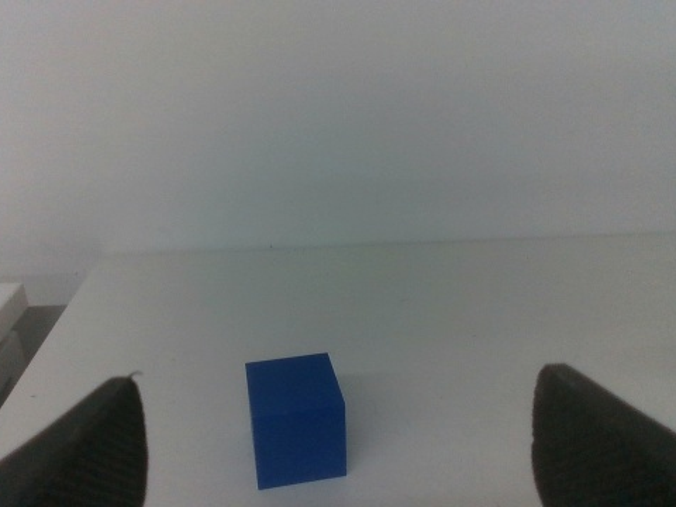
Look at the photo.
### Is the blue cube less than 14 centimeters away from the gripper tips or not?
no

